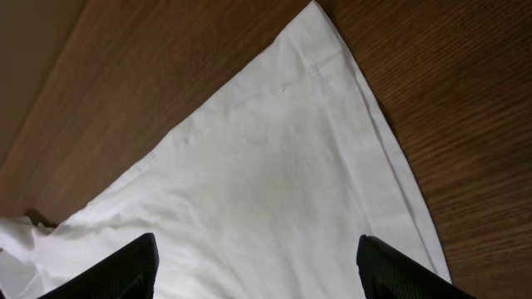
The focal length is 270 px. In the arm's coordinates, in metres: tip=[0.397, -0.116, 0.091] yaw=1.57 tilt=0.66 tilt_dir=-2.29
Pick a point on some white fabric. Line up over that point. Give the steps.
White fabric: at (276, 177)
Going straight down, the gripper lands at: (339, 199)
Error right in the picture ≈ -0.048 m
Error up in the picture ≈ 0.011 m
Picture right, in the arm's axes = (cos(yaw), sin(yaw)) = (cos(1.57), sin(1.57)) = (0.001, 1.000)
Picture up, in the arm's axes = (-sin(yaw), cos(yaw)) = (-1.000, 0.001)
Move = error right * picture right + error up * picture up = -0.048 * (0.001, 1.000) + 0.011 * (-1.000, 0.001) = (-0.011, -0.048) m
Goal = tip + move = (0.397, -0.116) + (-0.011, -0.048) = (0.386, -0.164) m
Distance to move = sqrt((-0.011)^2 + (-0.048)^2) = 0.049 m
Lined up already (within 0.02 m)? 0.049 >= 0.02, so no
